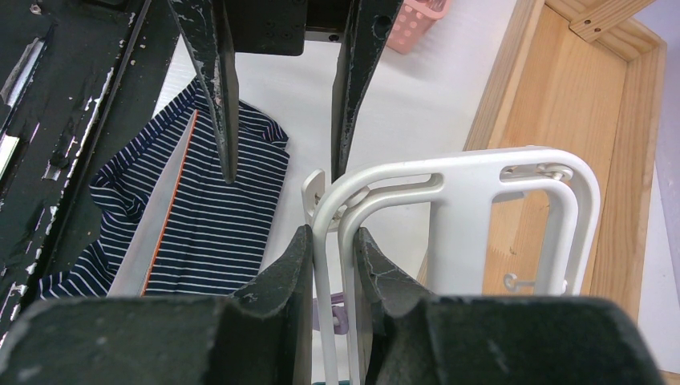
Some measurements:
* **camera proximity point 200,119 vs point 564,226:** Point 564,226
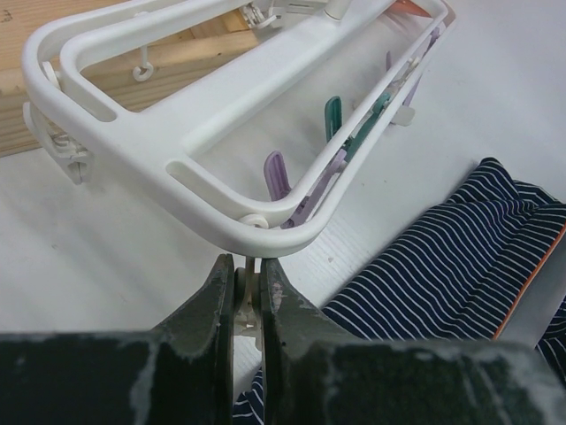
* **camera proximity point 350,266 vs point 386,45:** Point 350,266
